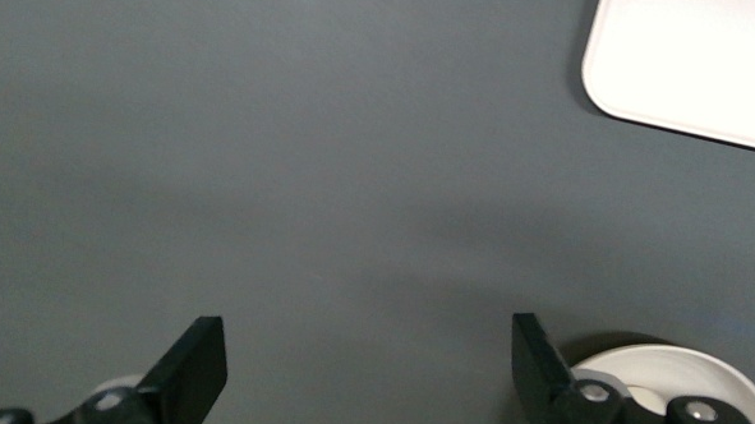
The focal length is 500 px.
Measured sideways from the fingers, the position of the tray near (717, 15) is 24 centimeters to the right.
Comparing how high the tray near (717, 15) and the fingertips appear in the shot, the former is higher.
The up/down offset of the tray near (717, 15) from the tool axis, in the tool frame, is 15 centimeters up.
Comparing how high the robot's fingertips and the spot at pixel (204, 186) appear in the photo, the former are lower.
